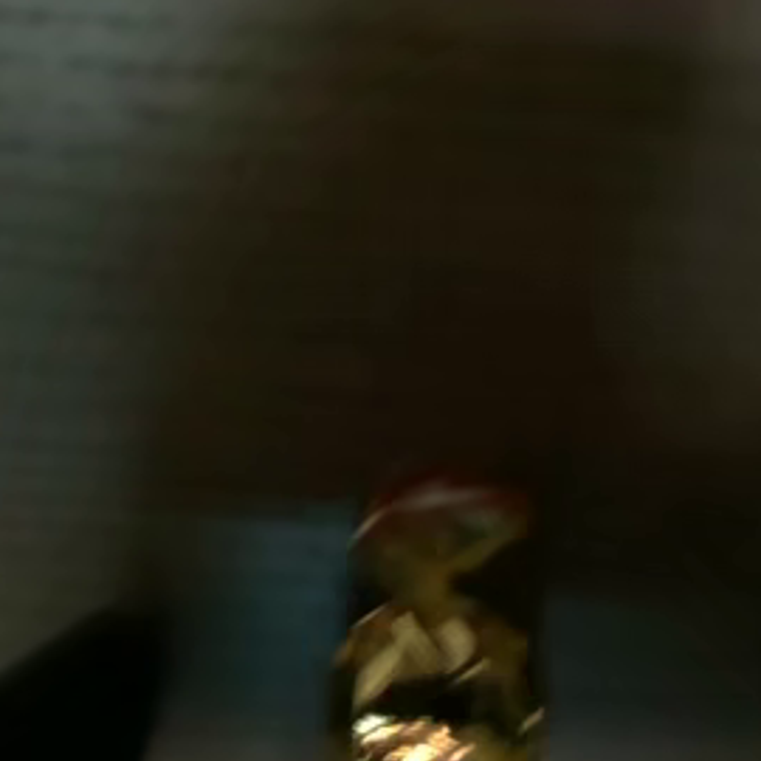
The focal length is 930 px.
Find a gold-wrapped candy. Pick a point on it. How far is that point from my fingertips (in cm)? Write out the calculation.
Where the fingertips would meet: at (479, 616), depth ≈ 9.9 cm
Gold-wrapped candy: at (441, 652), depth ≈ 8.6 cm
Ahead = object depth - fingertip depth = 8.6 - 9.9 = -1.3 cm
Right of the fingertips ≈ -0.4 cm
Down from the fingertips ≈ -0.1 cm
Total distance = √(ahead² + right² + down²) = √((-1.3)² + (-0.4)² + (-0.1)²) = 1.4 cm
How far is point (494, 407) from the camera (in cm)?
9.4
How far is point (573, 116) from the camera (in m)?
0.09
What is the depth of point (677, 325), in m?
0.09
